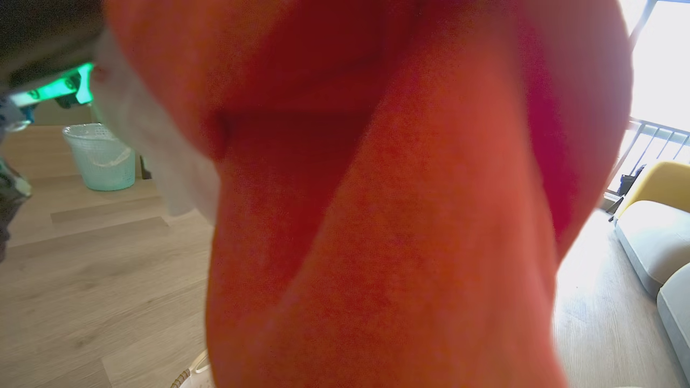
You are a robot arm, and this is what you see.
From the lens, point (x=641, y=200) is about 176cm away.
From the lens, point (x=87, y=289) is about 68cm away.
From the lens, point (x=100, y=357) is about 54cm away.
